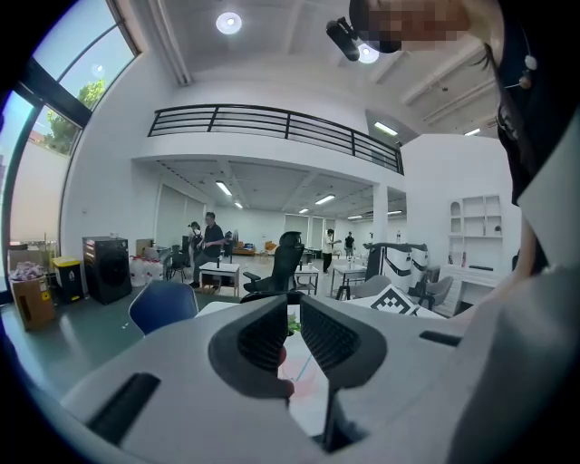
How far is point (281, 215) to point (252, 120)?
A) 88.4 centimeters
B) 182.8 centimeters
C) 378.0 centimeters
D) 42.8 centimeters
C)
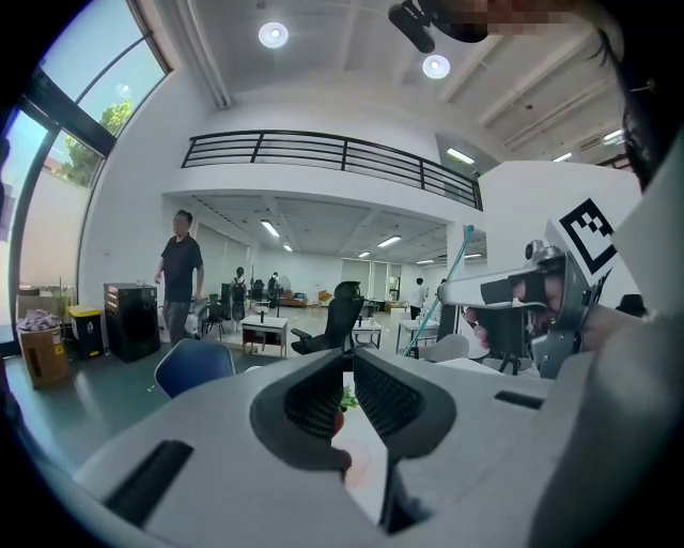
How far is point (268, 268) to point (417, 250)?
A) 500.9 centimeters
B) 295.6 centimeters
A)
